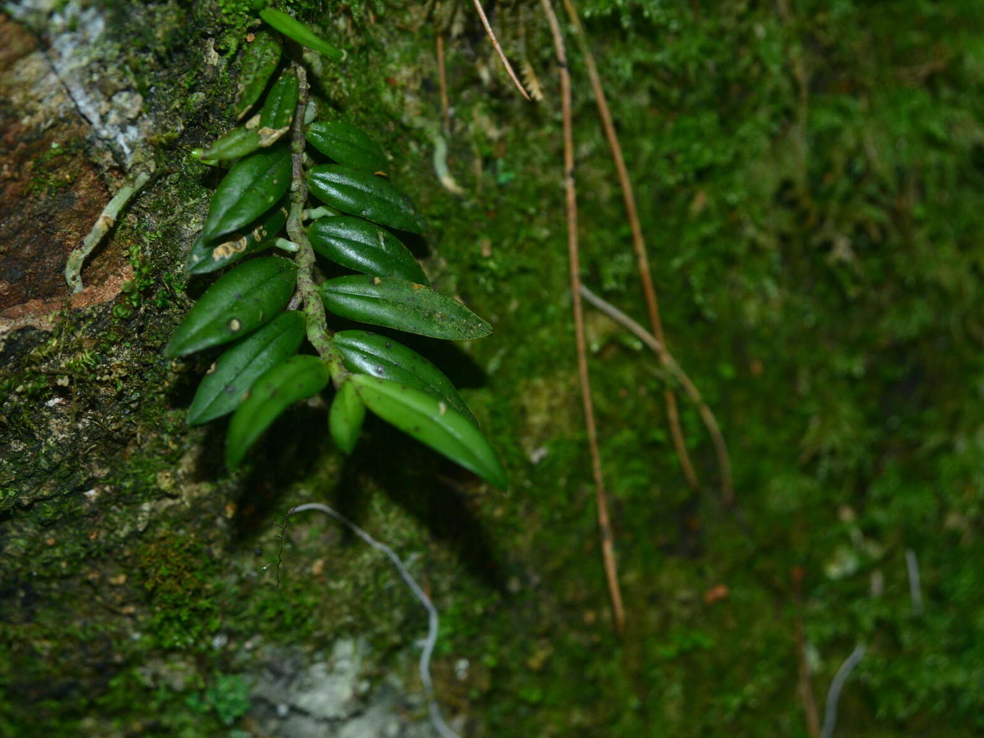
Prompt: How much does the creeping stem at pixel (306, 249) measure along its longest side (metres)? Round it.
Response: 0.04 metres

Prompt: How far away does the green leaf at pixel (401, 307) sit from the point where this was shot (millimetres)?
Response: 116 millimetres

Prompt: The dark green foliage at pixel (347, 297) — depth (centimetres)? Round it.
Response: 12 centimetres

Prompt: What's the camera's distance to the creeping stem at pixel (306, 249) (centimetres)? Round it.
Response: 12 centimetres

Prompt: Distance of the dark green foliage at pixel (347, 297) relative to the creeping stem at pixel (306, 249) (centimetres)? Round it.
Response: 1 centimetre

